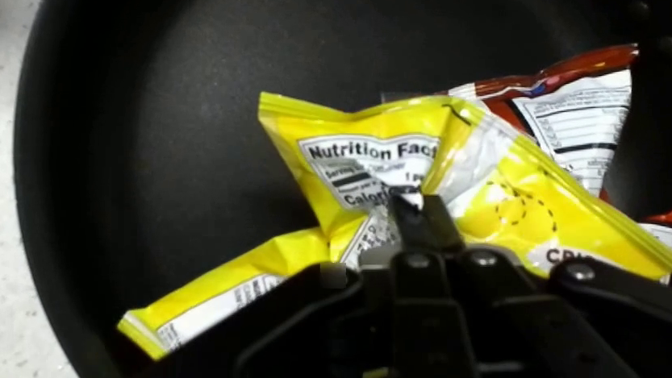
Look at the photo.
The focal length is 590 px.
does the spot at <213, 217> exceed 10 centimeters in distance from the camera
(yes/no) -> Yes.
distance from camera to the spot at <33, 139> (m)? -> About 0.182 meters.
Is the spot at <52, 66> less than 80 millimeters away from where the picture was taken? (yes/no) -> No.
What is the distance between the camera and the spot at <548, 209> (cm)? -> It's 18.4 centimeters away.
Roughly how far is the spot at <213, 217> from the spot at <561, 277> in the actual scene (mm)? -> approx 157 millimeters
